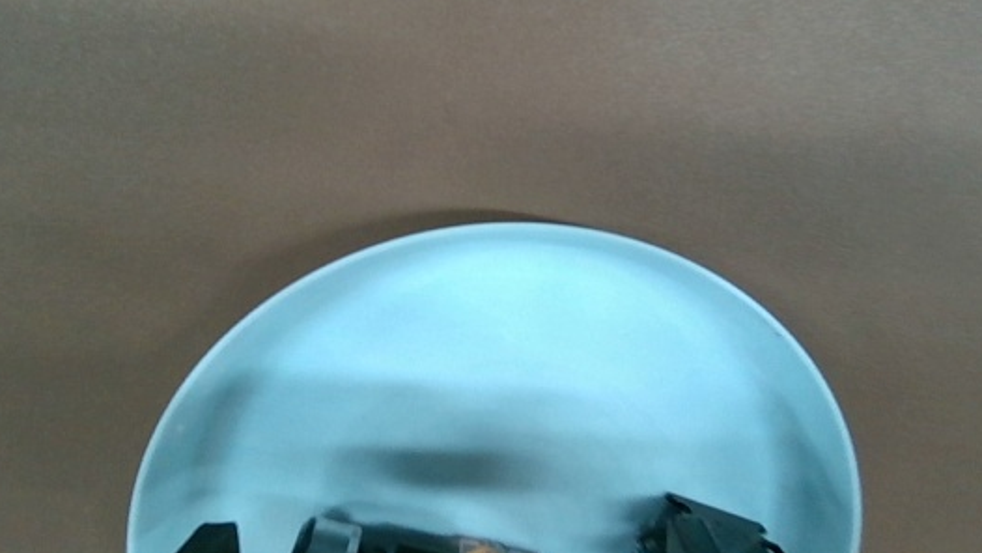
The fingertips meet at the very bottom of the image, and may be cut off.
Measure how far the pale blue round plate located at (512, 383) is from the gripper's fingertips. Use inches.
1.6 inches, roughly.
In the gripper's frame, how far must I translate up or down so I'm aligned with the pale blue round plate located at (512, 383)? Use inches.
It's 1.1 inches up.
